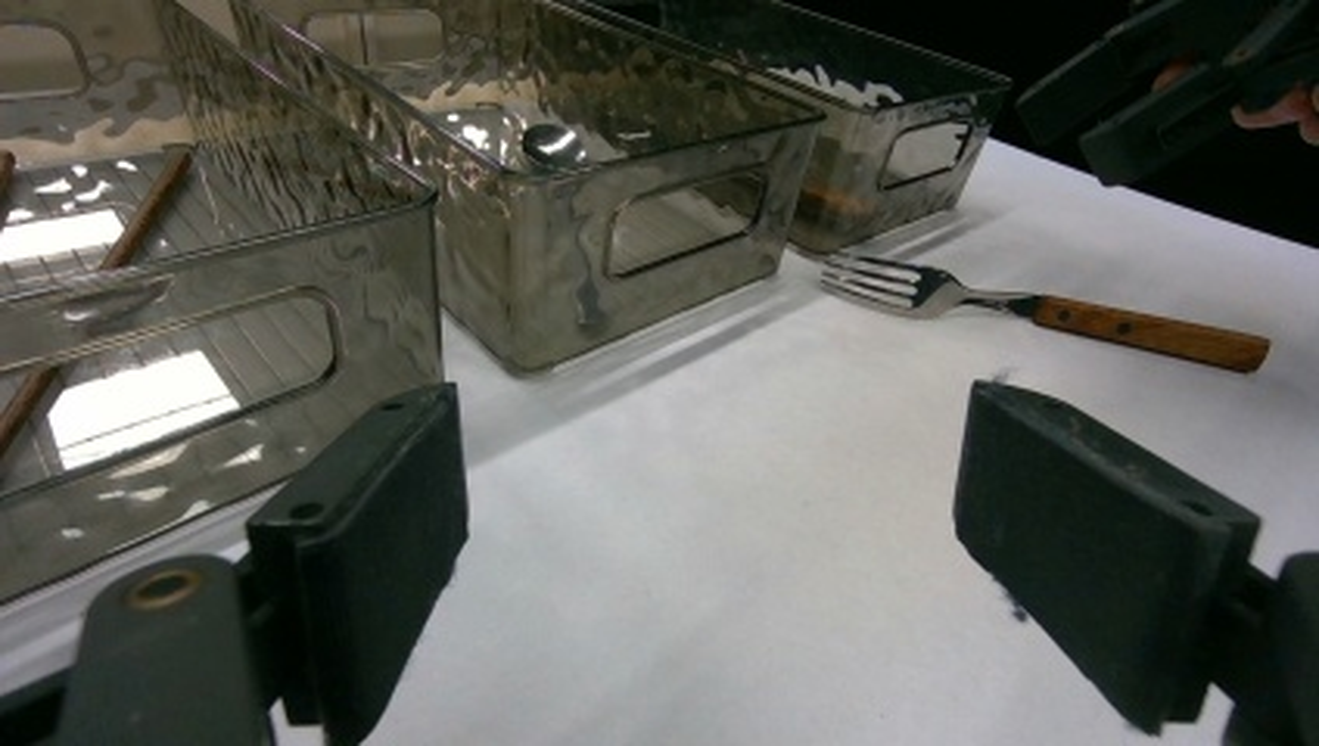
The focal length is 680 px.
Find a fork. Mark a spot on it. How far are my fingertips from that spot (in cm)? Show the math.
Where the fingertips would meet: at (716, 418), depth: about 11.4 cm
Fork: at (913, 290), depth: about 31.0 cm
Ahead = object depth - fingertip depth = 31.0 - 11.4 = 19.6 cm
Right of the fingertips: about 10.7 cm
Down from the fingertips: about -4.6 cm
Total distance = sqrt(ahead^2 + right^2 + down^2) = sqrt(19.6^2 + 10.7^2 + (-4.6)^2) = 22.8 cm
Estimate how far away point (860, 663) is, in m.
0.172
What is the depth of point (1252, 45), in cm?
22.0
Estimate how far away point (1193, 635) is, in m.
0.066
